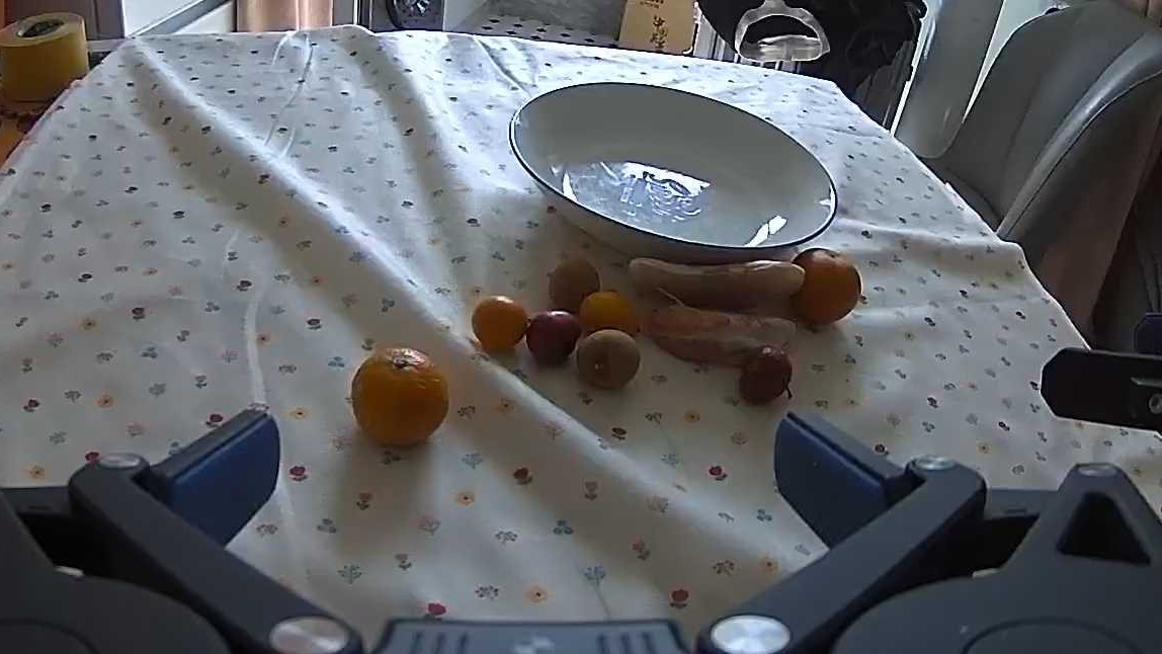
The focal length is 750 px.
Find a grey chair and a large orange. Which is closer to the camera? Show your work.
Grey chair: pixel (1045, 109), depth: about 109.9 cm
Large orange: pixel (398, 394), depth: about 28.6 cm
Compare the depths: 28.6 < 109.9
Answer: large orange
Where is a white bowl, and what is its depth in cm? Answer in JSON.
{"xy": [801, 161], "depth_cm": 49.2}
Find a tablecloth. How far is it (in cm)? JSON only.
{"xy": [184, 222], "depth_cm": 40.1}
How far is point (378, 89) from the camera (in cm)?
57.7
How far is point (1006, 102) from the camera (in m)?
1.21
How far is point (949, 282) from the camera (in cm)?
45.5
